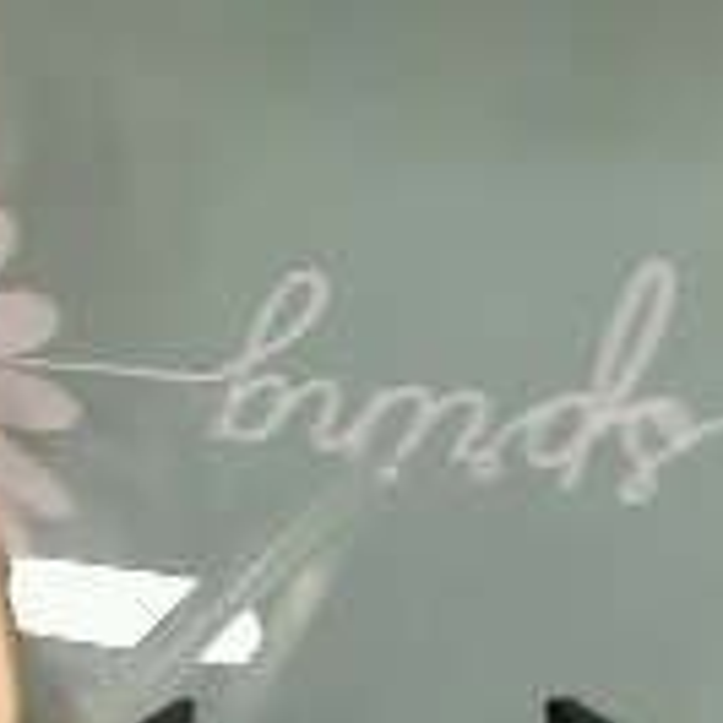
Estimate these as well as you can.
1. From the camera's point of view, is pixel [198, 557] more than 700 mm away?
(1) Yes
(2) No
2
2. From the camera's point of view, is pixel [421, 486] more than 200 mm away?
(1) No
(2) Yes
2
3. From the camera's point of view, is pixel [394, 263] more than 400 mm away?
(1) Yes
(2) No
2
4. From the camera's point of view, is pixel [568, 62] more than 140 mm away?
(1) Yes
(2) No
1
